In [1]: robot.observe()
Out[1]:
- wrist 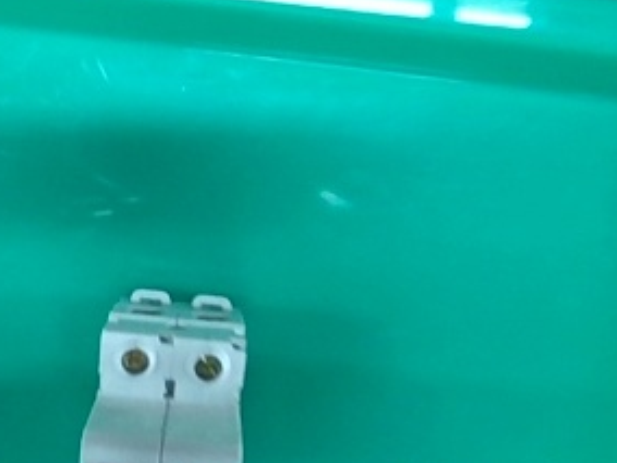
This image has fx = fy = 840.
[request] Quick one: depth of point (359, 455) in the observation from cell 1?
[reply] roughly 262 mm
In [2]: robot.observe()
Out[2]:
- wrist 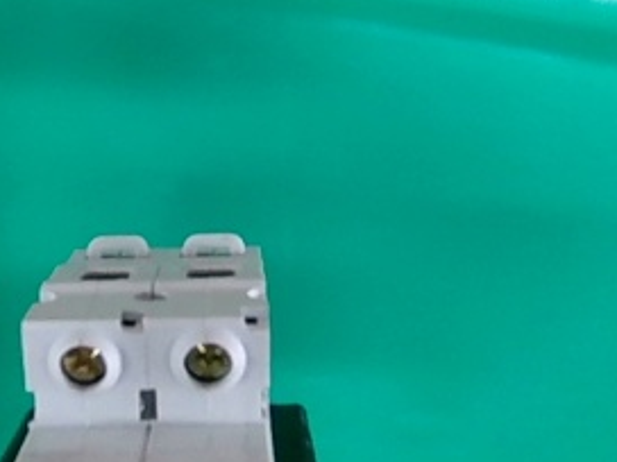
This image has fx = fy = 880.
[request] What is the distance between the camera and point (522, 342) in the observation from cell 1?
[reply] roughly 261 mm
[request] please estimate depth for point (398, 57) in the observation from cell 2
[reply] roughly 228 mm
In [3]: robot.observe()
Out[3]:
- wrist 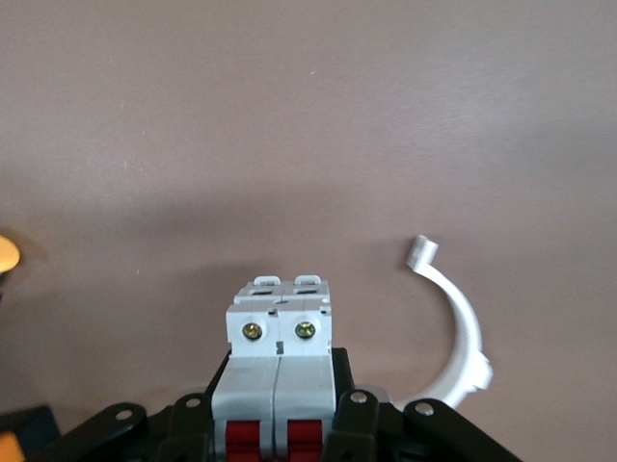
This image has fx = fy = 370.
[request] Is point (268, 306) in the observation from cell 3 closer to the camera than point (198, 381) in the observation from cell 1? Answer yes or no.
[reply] yes
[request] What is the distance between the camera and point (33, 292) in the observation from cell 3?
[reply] roughly 251 mm
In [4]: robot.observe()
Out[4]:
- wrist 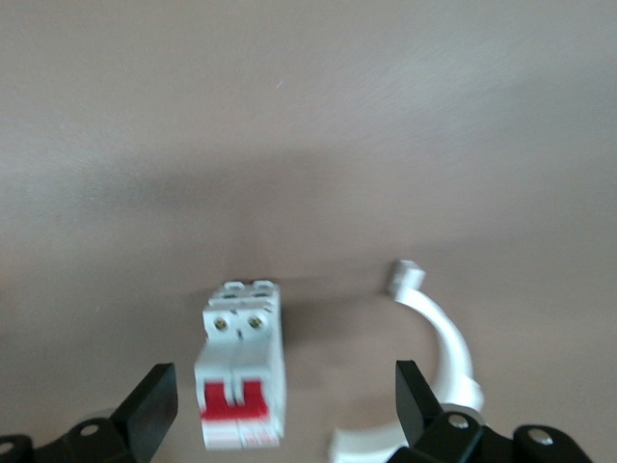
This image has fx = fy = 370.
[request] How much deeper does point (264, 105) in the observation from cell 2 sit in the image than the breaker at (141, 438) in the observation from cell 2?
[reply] roughly 109 mm
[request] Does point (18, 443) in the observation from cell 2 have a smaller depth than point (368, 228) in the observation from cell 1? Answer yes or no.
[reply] yes
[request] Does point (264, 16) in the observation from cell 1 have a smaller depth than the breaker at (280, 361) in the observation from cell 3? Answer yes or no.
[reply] no
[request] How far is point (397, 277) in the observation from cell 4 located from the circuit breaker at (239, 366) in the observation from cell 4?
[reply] roughly 107 mm
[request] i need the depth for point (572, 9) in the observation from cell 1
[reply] roughly 218 mm
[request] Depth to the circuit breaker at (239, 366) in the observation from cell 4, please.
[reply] roughly 171 mm
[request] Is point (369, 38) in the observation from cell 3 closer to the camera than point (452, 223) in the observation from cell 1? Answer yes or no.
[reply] yes
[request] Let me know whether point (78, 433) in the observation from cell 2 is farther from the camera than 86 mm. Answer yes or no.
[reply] yes
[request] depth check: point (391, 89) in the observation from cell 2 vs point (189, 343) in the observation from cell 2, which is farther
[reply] point (391, 89) in the observation from cell 2
